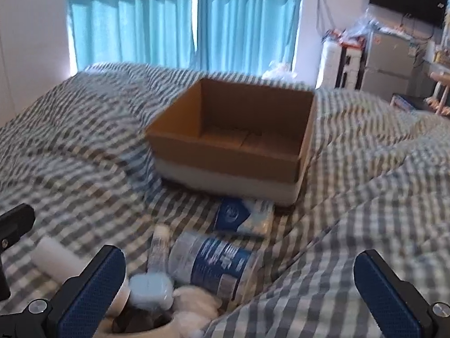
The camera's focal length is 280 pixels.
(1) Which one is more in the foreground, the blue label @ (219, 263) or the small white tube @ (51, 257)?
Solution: the small white tube
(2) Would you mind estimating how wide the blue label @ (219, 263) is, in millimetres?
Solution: ~49 mm
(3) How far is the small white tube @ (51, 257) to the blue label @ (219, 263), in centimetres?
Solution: ~16.4 cm
